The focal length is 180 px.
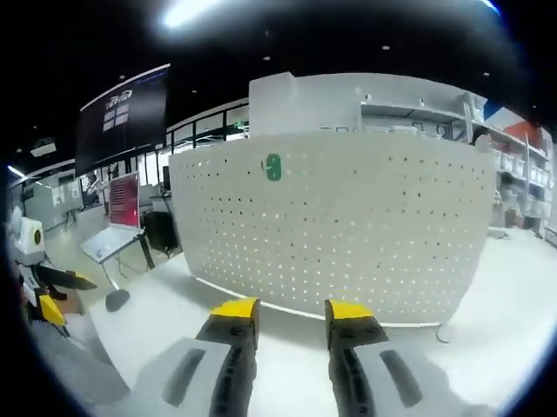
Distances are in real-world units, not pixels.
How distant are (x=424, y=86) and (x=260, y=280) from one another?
3288mm

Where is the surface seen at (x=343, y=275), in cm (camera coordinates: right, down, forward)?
(9.5, 11.1, 30.6)

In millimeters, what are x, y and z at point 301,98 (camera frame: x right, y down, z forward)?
(177, -1797, 2478)

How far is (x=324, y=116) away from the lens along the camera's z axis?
8.121ft

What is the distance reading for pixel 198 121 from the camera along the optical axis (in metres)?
3.94

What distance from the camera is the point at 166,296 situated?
1.292ft

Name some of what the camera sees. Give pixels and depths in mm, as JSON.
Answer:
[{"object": "plate", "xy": [365, 226], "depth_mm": 269}]

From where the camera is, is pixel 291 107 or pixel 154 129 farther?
pixel 291 107

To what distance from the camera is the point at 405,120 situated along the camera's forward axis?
1.99 m

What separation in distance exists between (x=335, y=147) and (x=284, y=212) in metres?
0.14

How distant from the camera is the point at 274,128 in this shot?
2631 millimetres

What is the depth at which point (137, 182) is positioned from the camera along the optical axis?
0.54 m

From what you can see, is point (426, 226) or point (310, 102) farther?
point (310, 102)

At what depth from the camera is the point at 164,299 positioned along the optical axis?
0.38 meters

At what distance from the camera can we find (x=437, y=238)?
0.23 metres

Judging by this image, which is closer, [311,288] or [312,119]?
[311,288]

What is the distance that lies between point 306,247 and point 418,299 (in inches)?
9.75

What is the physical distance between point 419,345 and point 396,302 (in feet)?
0.40
